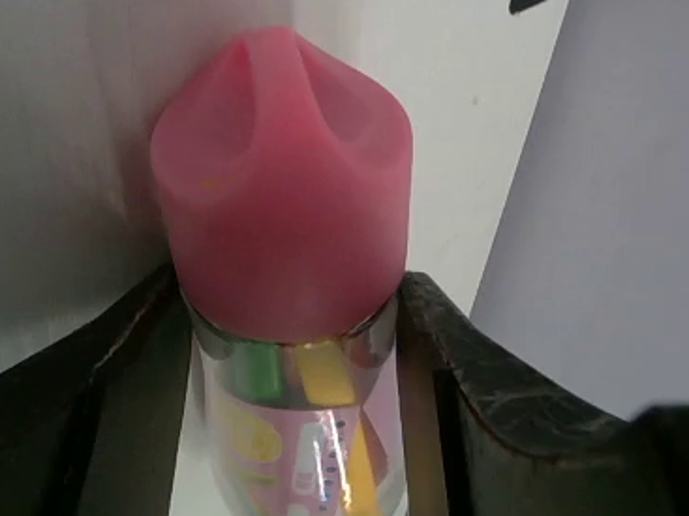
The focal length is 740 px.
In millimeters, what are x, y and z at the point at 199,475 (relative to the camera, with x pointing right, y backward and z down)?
(-40, -208, 60)

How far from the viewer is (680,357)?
0.890ft

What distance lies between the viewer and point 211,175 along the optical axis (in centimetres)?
10.8

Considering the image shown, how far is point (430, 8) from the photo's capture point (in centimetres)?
16.7

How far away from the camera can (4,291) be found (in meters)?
0.119

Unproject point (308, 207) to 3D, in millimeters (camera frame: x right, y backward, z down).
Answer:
(-5, -107, -7)

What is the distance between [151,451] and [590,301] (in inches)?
8.53

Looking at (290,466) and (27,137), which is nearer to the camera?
(27,137)

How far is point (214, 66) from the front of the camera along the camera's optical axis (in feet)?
0.392

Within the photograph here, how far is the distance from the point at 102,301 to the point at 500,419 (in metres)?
0.089

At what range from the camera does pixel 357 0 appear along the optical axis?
14.6 centimetres

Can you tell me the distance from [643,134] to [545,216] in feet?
0.178

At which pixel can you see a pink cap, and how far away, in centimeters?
(282, 207), 10.6 centimeters

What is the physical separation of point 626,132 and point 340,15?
135 millimetres

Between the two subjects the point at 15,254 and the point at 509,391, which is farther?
the point at 15,254

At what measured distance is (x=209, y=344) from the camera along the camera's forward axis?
12.9 cm

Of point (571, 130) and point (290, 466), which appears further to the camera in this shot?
point (571, 130)

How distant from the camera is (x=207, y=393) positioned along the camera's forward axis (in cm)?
14.2
